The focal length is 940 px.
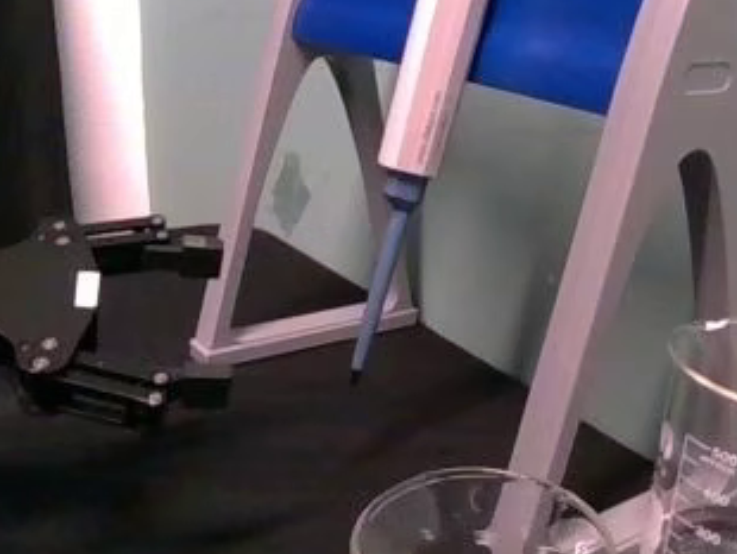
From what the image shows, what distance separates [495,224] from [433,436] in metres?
0.152

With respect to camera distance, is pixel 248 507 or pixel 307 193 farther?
pixel 307 193

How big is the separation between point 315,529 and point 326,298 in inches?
12.05

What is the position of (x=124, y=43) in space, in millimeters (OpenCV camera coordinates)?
(-270, -260, 1074)

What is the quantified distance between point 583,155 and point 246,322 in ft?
0.911

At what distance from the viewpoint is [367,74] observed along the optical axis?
60.5 cm

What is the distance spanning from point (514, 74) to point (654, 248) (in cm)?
14.5

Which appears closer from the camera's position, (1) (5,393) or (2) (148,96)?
(1) (5,393)

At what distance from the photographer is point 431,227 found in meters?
0.665

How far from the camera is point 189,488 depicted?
1.553 feet

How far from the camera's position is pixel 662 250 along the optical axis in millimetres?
491

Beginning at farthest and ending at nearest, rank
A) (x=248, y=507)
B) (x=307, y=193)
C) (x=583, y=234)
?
(x=307, y=193), (x=248, y=507), (x=583, y=234)

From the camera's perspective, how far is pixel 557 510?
0.159 m

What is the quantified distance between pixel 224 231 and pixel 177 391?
24.3 centimetres

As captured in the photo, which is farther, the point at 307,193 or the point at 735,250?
the point at 307,193

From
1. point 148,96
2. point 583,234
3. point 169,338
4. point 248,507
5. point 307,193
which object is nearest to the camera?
point 583,234

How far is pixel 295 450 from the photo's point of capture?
1.680 feet

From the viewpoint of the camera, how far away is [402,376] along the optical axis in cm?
60.4

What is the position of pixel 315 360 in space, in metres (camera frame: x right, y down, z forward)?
(-0.034, 0.055, 0.622)

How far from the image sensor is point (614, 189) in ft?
1.155

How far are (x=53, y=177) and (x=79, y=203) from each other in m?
0.049

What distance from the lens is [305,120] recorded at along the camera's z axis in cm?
80.3

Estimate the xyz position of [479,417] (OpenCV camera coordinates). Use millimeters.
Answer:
(67, 84, 556)
